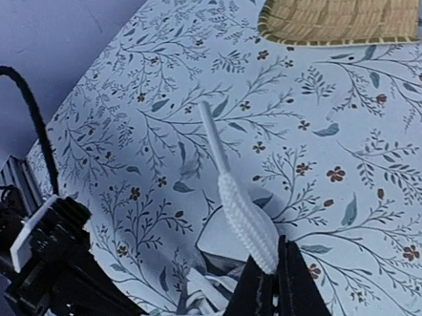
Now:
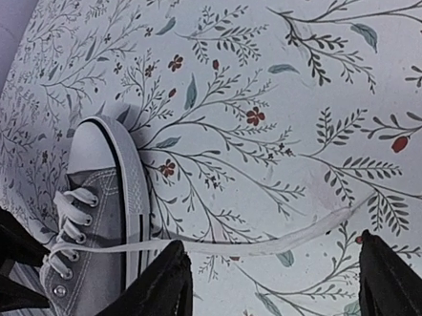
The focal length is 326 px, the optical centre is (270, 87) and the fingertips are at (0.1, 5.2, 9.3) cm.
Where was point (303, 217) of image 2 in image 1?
out of view
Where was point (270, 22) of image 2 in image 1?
out of view
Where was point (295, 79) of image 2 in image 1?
out of view
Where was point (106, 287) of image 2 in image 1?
out of view
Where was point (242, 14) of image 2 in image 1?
[412, 154]
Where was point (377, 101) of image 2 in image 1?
out of view
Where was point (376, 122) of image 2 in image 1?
out of view
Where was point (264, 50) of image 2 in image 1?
out of view
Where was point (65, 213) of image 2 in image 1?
[203, 292]
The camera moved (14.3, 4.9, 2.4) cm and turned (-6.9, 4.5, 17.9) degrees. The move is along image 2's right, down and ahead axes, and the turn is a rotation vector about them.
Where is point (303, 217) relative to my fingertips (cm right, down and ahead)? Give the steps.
Same point in image 1: out of view, so can't triangulate
Depth ≈ 18.8 cm
Right of the camera ≈ 2.0 cm
Down from the camera ≈ 7.9 cm
Offset = (right, down, depth) - fingertips = (2.0, 7.9, 18.8) - (0.1, 5.2, 9.3) = (1.9, 2.7, 9.5) cm
Between the fingers? no
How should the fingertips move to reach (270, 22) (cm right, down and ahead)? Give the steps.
Same point in image 1: out of view, so can't triangulate
Depth ≈ 25.3 cm
Right of the camera = (x - centre x) * depth / focal length = (270 - 270) * 25.3 / 326 = 0.0 cm
Down from the camera = (y - centre y) * depth / focal length = (22 - 87) * 25.3 / 326 = -5.0 cm
Offset = (right, down, depth) - fingertips = (0.0, -5.0, 25.3) - (0.1, 5.2, 9.3) = (-0.1, -10.2, 16.0) cm
Between the fingers? no
